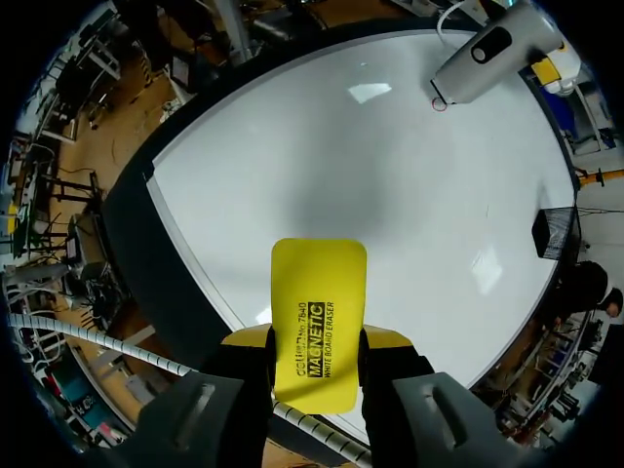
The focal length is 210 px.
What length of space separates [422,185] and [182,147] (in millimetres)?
290

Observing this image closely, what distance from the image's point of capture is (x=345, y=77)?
7.81 inches

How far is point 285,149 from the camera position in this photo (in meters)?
0.200

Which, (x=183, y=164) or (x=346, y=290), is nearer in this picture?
(x=346, y=290)

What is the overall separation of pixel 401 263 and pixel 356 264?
131 millimetres

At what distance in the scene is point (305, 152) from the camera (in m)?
0.201

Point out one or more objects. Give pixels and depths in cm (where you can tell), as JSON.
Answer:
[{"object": "yellow eraser", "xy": [317, 312], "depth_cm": 9.2}, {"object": "probe", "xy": [487, 54]}]

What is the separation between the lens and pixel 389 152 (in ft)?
0.664

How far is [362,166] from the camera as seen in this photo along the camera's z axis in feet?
0.663

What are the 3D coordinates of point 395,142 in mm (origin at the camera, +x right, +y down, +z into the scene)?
(88, -108, 202)

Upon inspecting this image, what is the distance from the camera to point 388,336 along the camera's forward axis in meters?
0.087

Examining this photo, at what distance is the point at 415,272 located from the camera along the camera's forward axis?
207 mm

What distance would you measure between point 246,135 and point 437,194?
0.227m

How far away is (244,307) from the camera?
204mm

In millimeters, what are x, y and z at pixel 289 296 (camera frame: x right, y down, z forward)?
(-13, 27, 93)

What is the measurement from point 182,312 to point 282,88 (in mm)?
300

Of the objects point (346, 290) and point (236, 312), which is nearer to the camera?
point (346, 290)
